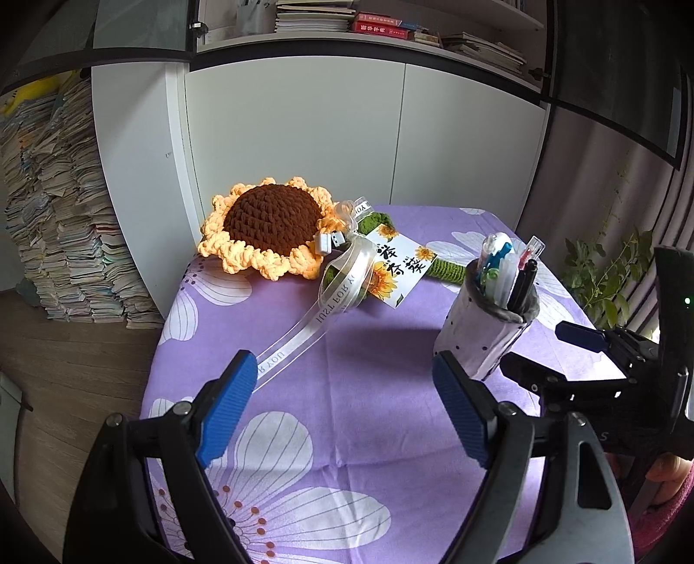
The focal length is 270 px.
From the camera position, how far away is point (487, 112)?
56.5cm

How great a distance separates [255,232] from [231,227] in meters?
0.038

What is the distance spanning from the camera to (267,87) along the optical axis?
1.506 ft

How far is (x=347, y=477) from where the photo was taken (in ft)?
0.526

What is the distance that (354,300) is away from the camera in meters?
0.278

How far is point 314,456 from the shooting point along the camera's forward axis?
0.564 ft

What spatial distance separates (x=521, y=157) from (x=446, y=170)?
0.984 feet

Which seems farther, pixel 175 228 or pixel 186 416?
pixel 175 228

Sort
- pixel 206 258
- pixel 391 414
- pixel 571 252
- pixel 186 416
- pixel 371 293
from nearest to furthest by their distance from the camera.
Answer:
pixel 186 416, pixel 391 414, pixel 371 293, pixel 206 258, pixel 571 252

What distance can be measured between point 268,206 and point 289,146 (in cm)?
36.0

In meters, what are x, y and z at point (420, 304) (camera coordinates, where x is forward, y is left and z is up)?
(0.306, -0.085, -0.025)

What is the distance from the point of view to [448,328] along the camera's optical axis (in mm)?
221

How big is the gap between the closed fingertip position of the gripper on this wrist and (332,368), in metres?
0.115

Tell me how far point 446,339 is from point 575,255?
0.602 meters

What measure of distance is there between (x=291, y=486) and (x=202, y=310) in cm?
21.5

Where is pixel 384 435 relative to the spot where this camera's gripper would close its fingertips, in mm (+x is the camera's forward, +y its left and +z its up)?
(58, -29, -87)

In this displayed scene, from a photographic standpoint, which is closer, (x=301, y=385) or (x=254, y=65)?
(x=301, y=385)

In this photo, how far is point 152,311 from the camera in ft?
2.728

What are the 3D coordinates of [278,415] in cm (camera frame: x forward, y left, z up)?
(19.6, 5.8, -10.9)

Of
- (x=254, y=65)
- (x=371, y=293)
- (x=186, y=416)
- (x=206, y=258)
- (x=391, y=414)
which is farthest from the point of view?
(x=254, y=65)

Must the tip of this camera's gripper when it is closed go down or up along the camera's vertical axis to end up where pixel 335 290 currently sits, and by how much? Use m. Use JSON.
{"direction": "up", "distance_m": 0.027}

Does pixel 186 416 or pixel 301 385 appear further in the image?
pixel 301 385

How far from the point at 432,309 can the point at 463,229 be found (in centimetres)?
23.3

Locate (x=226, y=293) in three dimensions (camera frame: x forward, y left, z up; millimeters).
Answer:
(301, 149, -13)

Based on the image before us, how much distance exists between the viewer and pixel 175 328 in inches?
9.91

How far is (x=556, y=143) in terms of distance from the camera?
2.027ft

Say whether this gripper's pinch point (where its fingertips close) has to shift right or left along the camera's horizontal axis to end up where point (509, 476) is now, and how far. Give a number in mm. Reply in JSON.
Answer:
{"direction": "right", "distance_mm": 41}
